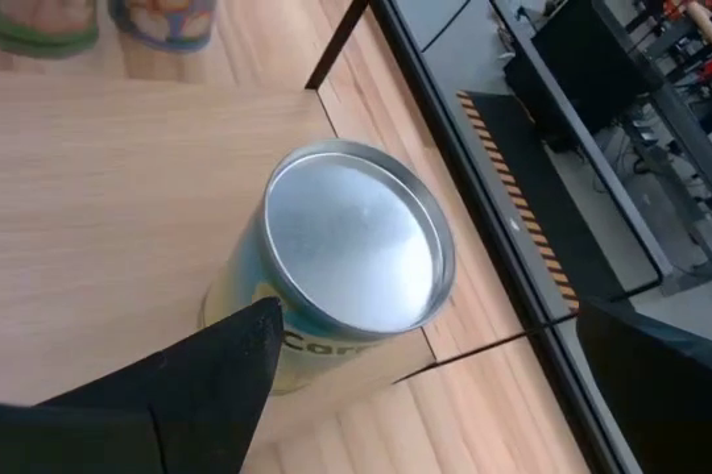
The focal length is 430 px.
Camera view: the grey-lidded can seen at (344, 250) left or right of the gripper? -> Left.
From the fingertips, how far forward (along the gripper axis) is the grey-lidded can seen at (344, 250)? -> 2.5 centimeters.
